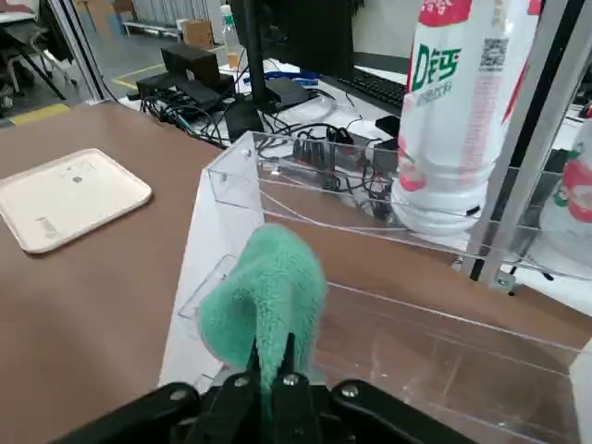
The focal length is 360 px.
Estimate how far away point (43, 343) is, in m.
0.418
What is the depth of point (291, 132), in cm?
83.9
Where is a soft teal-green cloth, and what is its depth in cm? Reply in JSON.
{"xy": [270, 298], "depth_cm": 14.3}
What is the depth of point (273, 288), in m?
0.146
